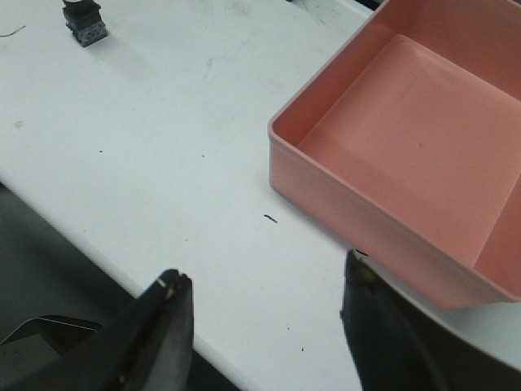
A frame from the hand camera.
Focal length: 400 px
Along the tool axis, the pink bin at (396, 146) sits beyond the tool tip by 34.7 centimeters.
Laterally, the pink bin lies away from the gripper tips by 15.2 centimeters right.
